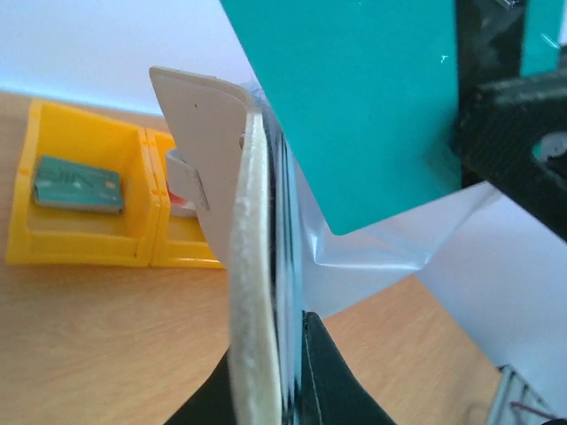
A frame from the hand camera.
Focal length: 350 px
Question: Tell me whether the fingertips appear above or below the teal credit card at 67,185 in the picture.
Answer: below

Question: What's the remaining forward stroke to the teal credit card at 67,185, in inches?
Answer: 11.2

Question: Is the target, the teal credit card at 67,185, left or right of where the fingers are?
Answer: left

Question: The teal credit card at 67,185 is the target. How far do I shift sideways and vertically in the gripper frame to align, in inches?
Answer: left 9.6, down 2.8

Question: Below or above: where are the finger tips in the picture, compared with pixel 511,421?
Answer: above

